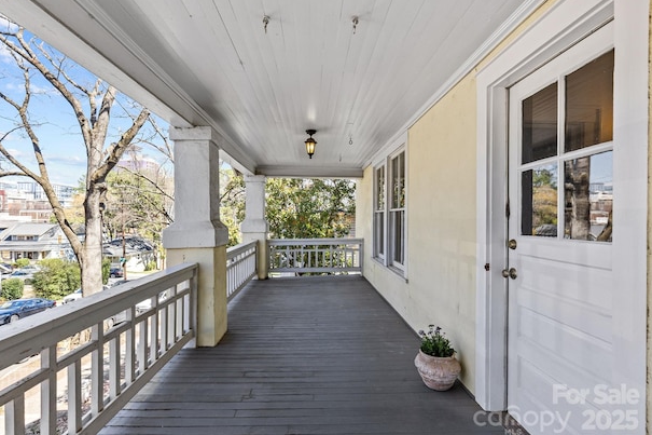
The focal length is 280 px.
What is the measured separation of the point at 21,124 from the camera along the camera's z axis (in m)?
5.27

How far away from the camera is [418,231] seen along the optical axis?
10.0 ft

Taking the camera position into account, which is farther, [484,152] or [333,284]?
[333,284]

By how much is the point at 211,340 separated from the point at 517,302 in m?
2.60

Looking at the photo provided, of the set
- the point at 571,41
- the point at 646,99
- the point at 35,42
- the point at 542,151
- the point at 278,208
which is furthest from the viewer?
the point at 278,208

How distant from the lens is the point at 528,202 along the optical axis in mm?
1675

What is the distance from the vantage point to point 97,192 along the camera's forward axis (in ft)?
20.0

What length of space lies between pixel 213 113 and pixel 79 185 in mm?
8440

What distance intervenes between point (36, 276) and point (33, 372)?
293 inches

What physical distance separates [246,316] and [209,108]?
2.54 meters

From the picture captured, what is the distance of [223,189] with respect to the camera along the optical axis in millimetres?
10939

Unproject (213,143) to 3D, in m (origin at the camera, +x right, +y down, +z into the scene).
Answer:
(-1.16, -0.77, 2.83)

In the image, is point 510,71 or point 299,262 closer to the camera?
point 510,71

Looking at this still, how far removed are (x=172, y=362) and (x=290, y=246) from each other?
4.19 m

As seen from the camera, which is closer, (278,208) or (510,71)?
(510,71)

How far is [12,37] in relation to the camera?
16.1 feet

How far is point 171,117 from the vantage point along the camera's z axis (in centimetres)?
240

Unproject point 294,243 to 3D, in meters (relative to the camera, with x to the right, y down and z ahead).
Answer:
(-0.72, 0.59, 6.27)

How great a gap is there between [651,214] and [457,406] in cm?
159

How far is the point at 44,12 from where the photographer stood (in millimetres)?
1140

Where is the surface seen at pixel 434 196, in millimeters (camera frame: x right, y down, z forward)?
(1026, -195, 2656)

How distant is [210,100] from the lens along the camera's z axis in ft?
8.20

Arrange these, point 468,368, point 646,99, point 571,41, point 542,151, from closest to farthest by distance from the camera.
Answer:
point 646,99 < point 571,41 < point 542,151 < point 468,368
